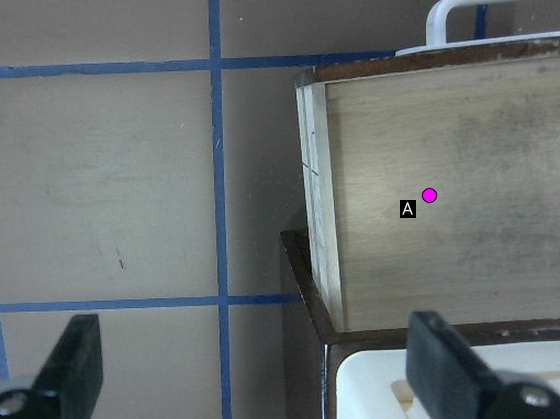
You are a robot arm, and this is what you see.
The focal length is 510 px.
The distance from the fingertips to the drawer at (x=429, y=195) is 258 millimetres.
